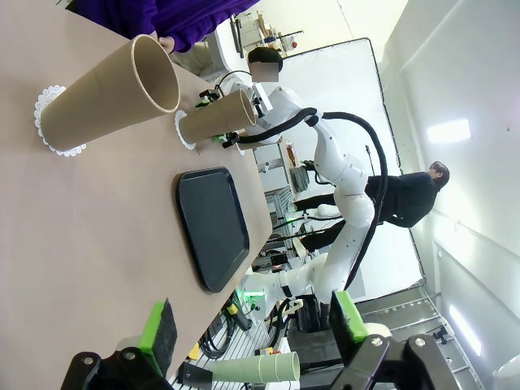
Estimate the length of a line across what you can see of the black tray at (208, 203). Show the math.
True span: about 26.4 cm
Edges: (199, 170), (229, 278)
Apparent span = sqrt((229 - 199)^2 + (278 - 170)^2) = 112 px
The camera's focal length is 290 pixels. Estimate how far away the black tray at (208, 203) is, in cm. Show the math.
Depth = focal length * true span / apparent span = 290 * 26.4 / 112 = 68.4 cm
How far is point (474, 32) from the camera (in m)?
1.780
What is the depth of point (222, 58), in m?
1.275
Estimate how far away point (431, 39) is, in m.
2.551
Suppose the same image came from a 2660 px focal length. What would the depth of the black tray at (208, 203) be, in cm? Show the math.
Depth = focal length * true span / apparent span = 2660 * 26.4 / 112 = 627.0 cm
